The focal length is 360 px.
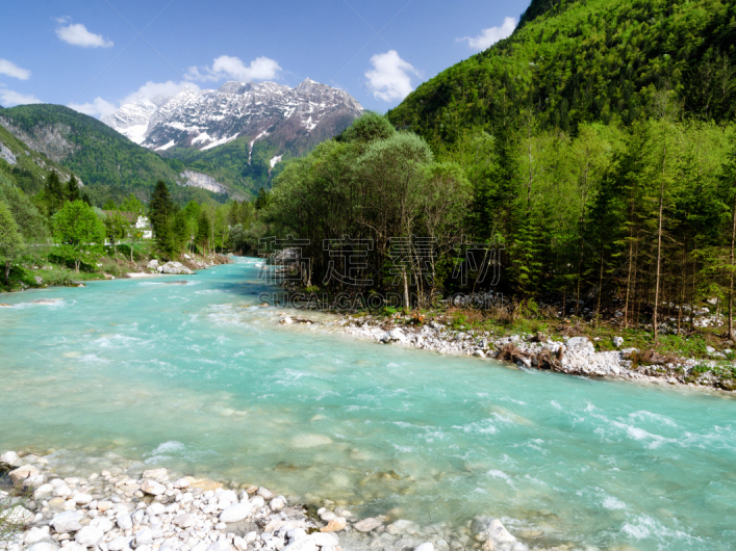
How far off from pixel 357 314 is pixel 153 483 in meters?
17.8

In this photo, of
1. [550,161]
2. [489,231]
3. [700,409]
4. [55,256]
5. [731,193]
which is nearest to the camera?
[700,409]

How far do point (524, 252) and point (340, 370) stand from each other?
12.9m

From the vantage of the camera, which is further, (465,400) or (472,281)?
(472,281)

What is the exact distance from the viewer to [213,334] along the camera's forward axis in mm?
19224

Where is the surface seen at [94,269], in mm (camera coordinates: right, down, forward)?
(-34149, -745, 46791)

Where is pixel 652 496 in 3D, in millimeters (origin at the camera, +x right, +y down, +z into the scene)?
(5478, 4254, 6839)

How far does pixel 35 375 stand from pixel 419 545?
13883 mm

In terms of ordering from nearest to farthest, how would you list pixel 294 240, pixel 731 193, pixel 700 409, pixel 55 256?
1. pixel 700 409
2. pixel 731 193
3. pixel 294 240
4. pixel 55 256

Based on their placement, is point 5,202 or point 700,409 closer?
point 700,409

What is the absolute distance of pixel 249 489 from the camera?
6.65 metres

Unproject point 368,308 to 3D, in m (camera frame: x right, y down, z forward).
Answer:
(0.04, 2.22, 24.92)

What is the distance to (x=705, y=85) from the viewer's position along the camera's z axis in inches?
1803

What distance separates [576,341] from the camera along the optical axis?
1537cm

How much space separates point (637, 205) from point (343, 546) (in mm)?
17743

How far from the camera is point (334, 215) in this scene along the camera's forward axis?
30562mm

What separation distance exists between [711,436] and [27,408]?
18.1 m

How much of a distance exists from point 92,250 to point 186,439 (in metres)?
54.1

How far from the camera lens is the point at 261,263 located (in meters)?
76.7

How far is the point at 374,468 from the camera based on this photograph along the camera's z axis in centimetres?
760

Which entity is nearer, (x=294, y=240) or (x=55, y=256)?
(x=294, y=240)

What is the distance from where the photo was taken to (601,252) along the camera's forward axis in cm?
1803

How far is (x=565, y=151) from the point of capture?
90.9ft
